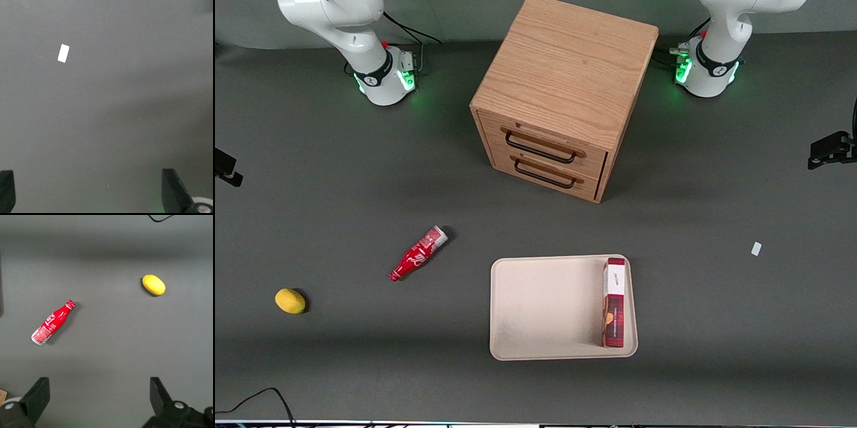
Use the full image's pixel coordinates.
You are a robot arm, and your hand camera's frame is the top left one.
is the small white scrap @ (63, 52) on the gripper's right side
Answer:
no
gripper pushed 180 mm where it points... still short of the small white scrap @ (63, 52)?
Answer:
yes
